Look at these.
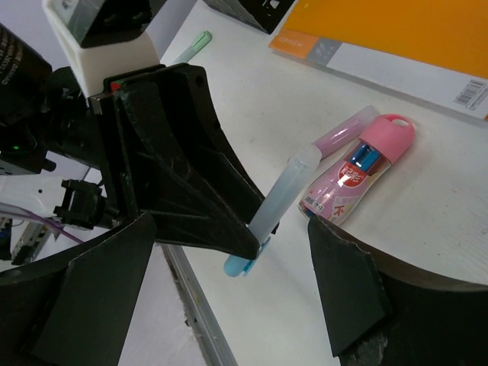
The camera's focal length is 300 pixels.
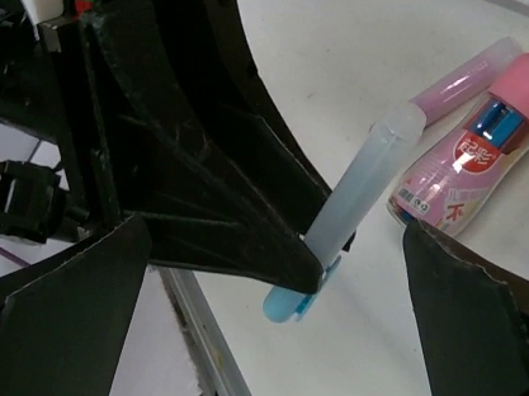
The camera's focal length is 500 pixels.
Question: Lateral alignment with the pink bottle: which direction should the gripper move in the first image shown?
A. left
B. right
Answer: B

